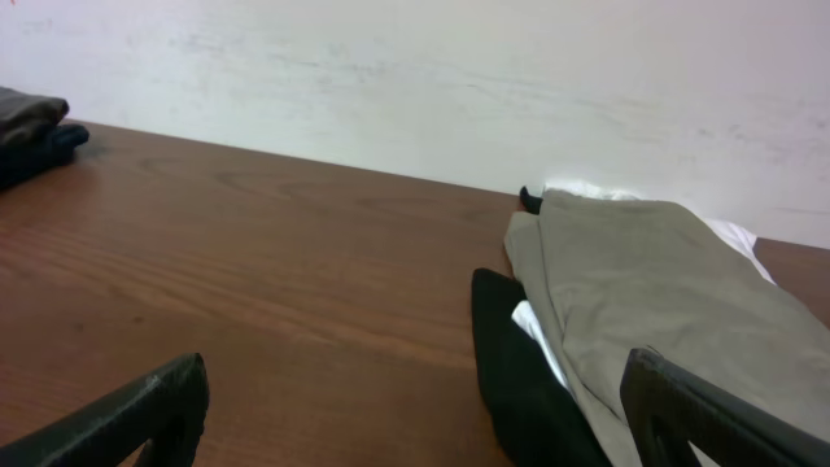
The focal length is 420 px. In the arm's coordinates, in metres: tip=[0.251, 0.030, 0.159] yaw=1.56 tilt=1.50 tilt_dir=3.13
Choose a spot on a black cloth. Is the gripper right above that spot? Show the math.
Black cloth: at (520, 376)
Where the gripper would land: below the image
Gap right in the image ≈ 0.094 m
Gap up in the image ≈ 0.156 m
Image right, in the arm's axes = (cos(yaw), sin(yaw)) = (cos(1.56), sin(1.56)) = (0.011, 1.000)
Image up, in the arm's axes = (-sin(yaw), cos(yaw)) = (-1.000, 0.011)
Move = gap right · image right + gap up · image up = 0.094 · (0.011, 1.000) + 0.156 · (-1.000, 0.011) = (-0.155, 0.096) m
Target = tip + move = (0.251, 0.030) + (-0.155, 0.096) = (0.096, 0.126) m
Distance to move = √((-0.155)² + 0.096²) = 0.182 m
Lined up (within 0.02 m)? 0.182 ≥ 0.02, so no
